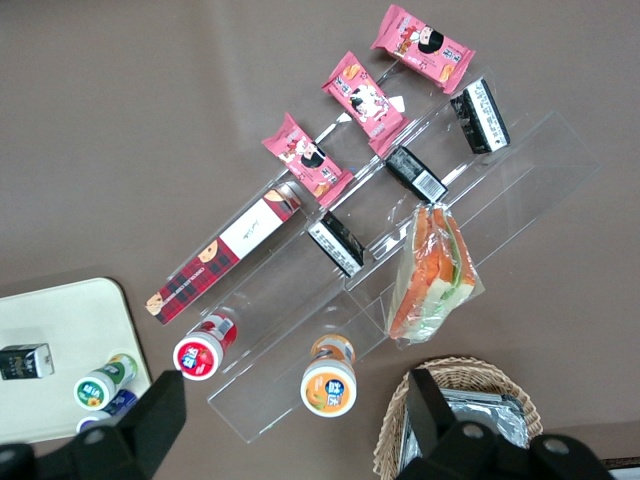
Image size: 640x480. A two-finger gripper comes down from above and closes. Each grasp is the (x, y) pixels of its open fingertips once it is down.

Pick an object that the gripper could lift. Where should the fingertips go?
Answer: [[395, 260], [484, 260]]

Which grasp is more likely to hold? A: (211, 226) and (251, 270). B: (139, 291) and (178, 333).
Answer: A

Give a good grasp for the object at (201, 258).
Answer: [[208, 236], [240, 272]]

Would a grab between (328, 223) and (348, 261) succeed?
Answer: No

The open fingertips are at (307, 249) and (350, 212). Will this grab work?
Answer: Yes

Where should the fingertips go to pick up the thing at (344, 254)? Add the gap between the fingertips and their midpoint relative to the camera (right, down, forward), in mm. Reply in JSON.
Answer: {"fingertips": [[322, 256], [354, 228]], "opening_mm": 53, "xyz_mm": [17, 3, 470]}

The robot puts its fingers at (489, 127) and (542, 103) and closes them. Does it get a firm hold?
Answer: No

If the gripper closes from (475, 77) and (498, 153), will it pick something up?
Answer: Yes

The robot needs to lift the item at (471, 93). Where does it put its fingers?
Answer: [[462, 83], [497, 154]]

